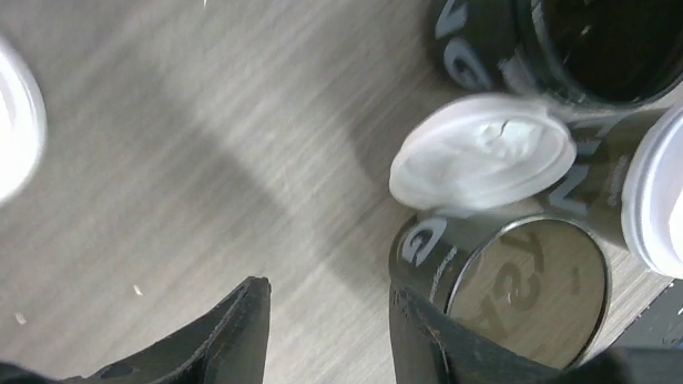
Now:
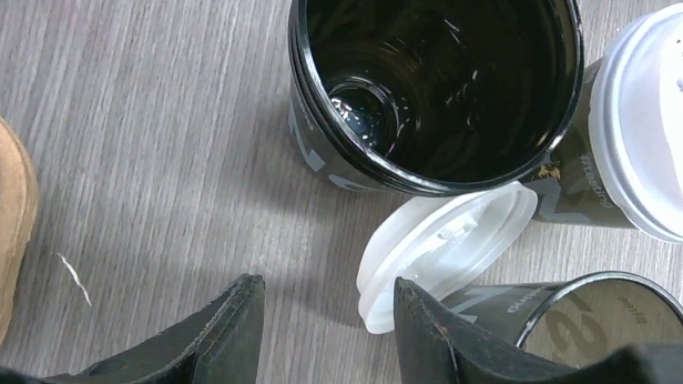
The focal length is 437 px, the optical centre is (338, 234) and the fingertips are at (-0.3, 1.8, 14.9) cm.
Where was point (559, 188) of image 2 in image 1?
[585, 176]
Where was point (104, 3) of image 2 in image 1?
out of view
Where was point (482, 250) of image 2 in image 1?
[495, 191]
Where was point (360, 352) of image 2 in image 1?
[361, 200]
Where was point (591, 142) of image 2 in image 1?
[639, 145]
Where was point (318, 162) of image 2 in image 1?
[455, 23]
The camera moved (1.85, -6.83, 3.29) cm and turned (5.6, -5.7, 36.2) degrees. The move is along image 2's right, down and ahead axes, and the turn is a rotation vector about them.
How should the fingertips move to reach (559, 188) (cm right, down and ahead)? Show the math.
In image 1: (585, 176)
Lens distortion: small
With the camera's turn undone = (585, 176) rotated by (-5.6, 5.7, -36.2) degrees = (562, 62)
Shift in y = 62 - 188 = -126 px
Pixels from centre = 62 - 234 = -172 px
Depth = (focal length · move down - pixels from centre · move ahead) / shift = (437 · (-6.83) - (-172) · 3.29) / (-126) = (-2984.71 - (-565.88)) / (-126) = -2418.83 / (-126) = 19.2 cm
Right of the camera = (x - centre x) · depth / focal length = (559 - 338) · 19.2 / 437 = 9.7 cm
Down from the camera = (y - centre y) · depth / focal length = (188 - 234) · 19.2 / 437 = -2.0 cm
From the fingertips = (right, down, depth) - fingertips = (9.7, -2.0, 19.2) - (-0.3, 1.8, 14.9) = (10.0, -3.8, 4.3) cm
Between the fingers? no
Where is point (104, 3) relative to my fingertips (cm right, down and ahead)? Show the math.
In image 1: out of view, so can't triangulate
Depth by eye ≈ 19.5 cm
Right of the camera ≈ -10.6 cm
Down from the camera ≈ -10.4 cm
From the fingertips = (right, down, depth) - fingertips = (-10.6, -10.4, 19.5) - (-0.3, 1.8, 14.9) = (-10.3, -12.2, 4.6) cm
Between the fingers? no
